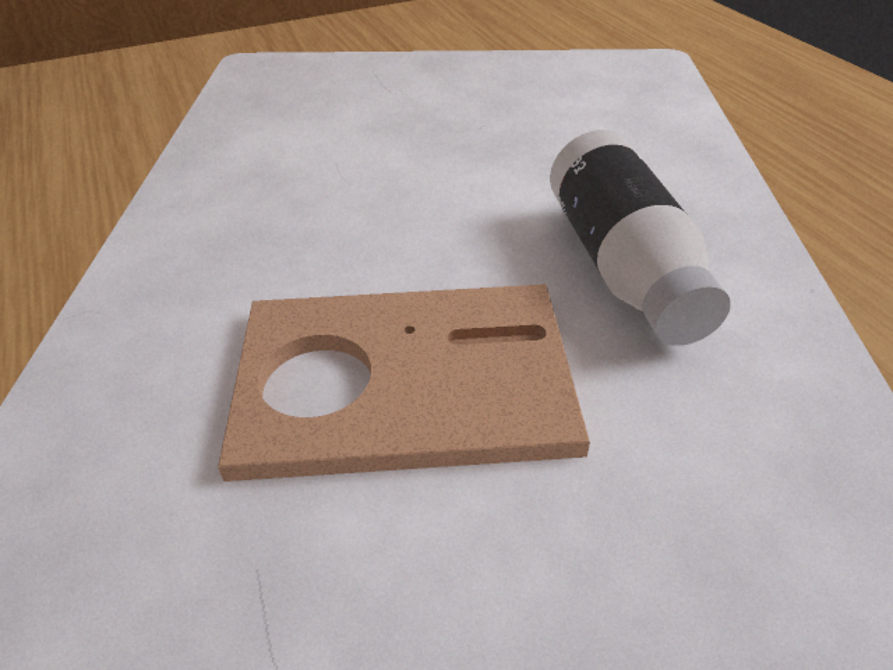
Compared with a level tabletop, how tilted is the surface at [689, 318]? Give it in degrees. 90
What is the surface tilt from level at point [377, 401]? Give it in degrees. 0
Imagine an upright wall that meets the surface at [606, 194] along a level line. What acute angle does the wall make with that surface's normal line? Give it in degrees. 38
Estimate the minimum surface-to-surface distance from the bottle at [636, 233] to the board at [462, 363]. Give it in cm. 2.3
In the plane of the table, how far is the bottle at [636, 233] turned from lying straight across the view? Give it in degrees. 79
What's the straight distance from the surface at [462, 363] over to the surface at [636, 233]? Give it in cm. 8.7
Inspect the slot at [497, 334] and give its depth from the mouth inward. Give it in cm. 0.6
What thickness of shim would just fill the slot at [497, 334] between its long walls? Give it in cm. 0.9
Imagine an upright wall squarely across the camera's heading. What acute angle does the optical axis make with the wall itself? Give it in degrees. 46
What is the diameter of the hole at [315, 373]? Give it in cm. 4.3
